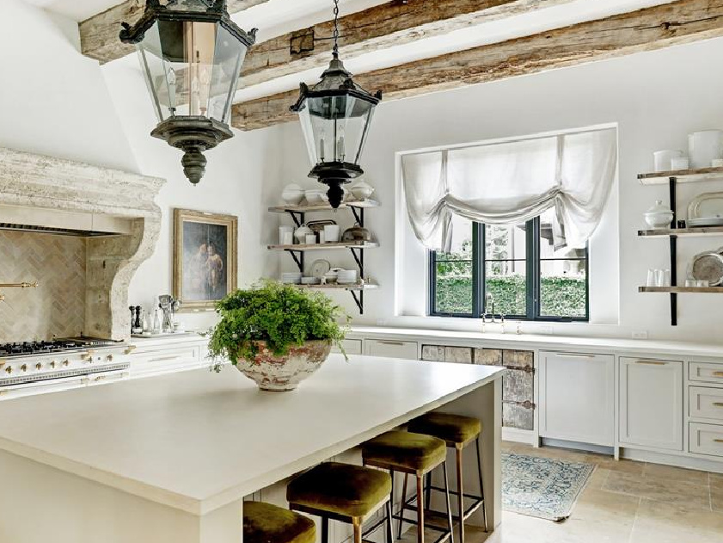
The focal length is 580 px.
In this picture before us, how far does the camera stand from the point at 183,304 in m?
5.37

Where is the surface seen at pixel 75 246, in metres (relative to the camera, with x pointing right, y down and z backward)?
(-2.36, -0.21, -4.67)

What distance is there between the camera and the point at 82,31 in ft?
13.5

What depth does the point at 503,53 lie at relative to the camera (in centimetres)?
446

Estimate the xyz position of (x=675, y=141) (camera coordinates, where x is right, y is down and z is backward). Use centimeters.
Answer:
(246, -102, -474)

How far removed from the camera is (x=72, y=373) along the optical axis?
3.96 metres

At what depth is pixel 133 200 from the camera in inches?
174

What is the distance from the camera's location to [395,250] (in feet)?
19.7

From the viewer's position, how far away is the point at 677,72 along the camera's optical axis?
15.5 ft

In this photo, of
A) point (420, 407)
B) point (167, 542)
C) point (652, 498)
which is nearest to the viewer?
point (167, 542)

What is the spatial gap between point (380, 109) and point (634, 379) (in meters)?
3.51

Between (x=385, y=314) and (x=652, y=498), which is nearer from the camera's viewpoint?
(x=652, y=498)

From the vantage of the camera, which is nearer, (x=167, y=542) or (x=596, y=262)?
(x=167, y=542)

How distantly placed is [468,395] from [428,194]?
2942 mm

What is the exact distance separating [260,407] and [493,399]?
1.58 m

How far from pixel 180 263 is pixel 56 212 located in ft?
4.87

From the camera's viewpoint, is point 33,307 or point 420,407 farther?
point 33,307

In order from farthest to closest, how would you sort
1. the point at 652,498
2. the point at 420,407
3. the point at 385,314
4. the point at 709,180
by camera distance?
the point at 385,314, the point at 709,180, the point at 652,498, the point at 420,407

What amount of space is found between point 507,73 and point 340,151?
2.78 metres

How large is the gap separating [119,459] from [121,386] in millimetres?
1140

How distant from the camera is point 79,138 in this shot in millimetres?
4068

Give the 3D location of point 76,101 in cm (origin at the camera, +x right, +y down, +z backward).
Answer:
(-206, -123, -409)

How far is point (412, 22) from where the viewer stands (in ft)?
12.2
